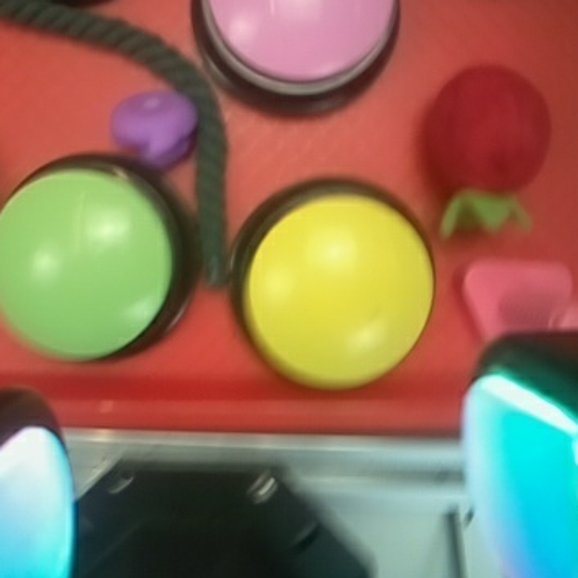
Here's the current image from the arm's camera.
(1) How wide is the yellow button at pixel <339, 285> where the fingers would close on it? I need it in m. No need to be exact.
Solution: about 0.07 meters
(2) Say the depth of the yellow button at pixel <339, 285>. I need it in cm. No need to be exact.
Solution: about 20 centimeters
